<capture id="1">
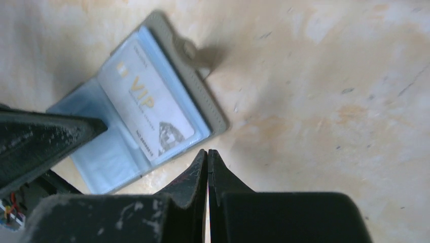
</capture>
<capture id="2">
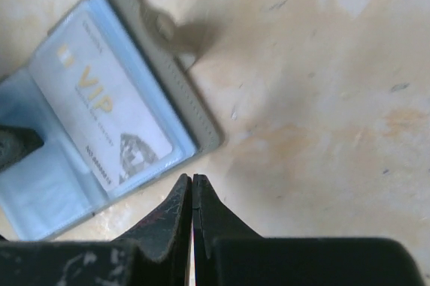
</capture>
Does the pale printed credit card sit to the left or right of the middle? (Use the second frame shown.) Left
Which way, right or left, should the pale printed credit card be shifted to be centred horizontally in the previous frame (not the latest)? Right
